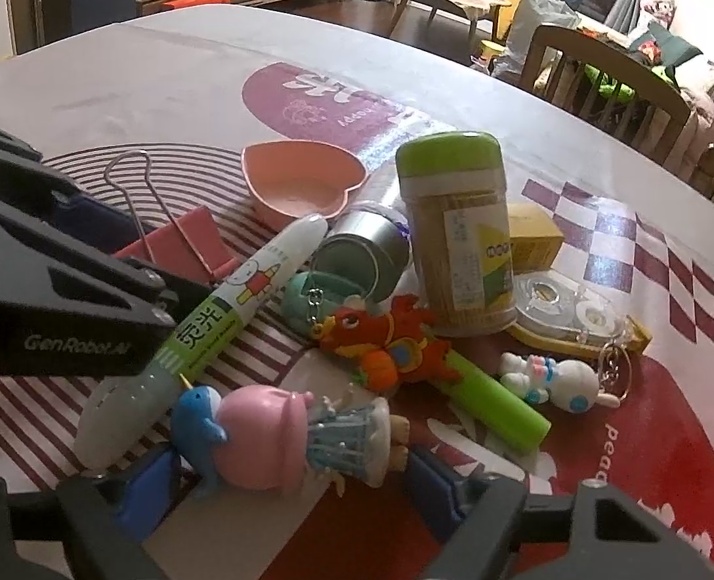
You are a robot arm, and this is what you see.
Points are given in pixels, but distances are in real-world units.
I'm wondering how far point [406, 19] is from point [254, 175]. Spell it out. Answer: Three thousand nine hundred ninety-six millimetres
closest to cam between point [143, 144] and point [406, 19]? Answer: Point [143, 144]
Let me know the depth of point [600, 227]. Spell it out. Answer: Three hundred twenty-one millimetres
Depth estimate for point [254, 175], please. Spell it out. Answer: Two hundred fifty-five millimetres
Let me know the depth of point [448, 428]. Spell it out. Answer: One hundred seventy-six millimetres
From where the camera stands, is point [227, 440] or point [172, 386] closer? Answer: Point [227, 440]
